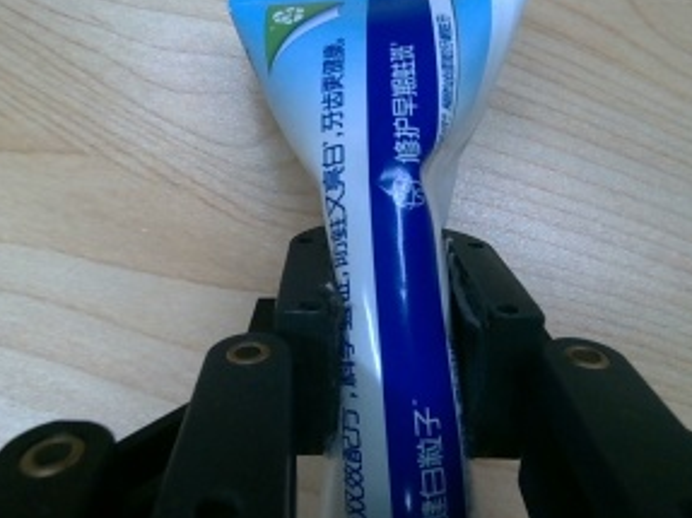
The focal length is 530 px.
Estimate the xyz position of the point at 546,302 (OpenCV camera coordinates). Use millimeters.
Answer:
(46, 10, 120)

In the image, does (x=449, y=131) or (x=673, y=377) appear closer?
(x=449, y=131)

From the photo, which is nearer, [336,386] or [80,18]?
[336,386]

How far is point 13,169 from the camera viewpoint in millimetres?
117

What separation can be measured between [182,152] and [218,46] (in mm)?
27

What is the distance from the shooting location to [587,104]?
12.8cm

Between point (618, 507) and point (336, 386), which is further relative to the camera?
point (336, 386)

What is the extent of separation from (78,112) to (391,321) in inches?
3.55

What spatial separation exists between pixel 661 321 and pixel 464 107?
77mm

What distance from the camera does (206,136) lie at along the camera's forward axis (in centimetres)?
12.1

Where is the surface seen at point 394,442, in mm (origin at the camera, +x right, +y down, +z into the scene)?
(7, 27, 79)

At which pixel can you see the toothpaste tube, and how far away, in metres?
[382,112], 0.080 metres

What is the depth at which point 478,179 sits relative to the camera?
124mm

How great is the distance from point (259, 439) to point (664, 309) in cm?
10.6

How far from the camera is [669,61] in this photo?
0.430 ft

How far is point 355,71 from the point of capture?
0.266 ft

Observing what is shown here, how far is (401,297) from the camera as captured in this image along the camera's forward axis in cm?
8.0

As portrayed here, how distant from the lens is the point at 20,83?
120mm
